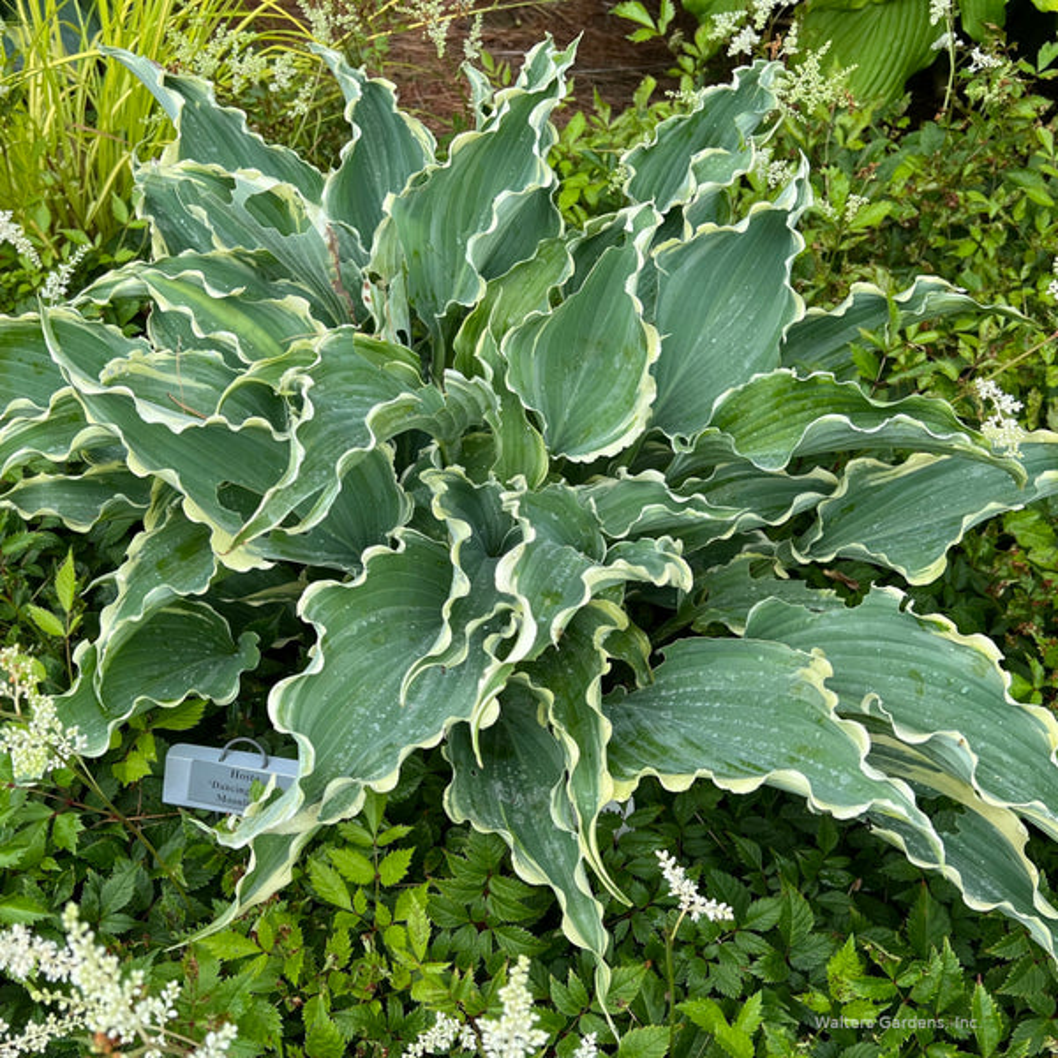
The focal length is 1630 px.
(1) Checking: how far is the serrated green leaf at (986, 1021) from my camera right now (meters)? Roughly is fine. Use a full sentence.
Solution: From the lens, the serrated green leaf at (986, 1021) is about 0.98 meters away.
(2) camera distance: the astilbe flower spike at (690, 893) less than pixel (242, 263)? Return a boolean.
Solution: true
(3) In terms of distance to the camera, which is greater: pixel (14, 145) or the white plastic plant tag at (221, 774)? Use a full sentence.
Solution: Of the two, pixel (14, 145) and the white plastic plant tag at (221, 774), the farther is pixel (14, 145).
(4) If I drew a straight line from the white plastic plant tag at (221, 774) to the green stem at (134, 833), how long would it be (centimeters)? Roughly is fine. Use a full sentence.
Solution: Measured point to point, the white plastic plant tag at (221, 774) and the green stem at (134, 833) are 8 centimeters apart.
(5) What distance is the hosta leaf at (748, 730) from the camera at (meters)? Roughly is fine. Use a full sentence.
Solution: From the lens, the hosta leaf at (748, 730) is about 1.06 meters away.
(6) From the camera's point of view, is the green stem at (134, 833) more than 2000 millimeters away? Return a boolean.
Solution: false
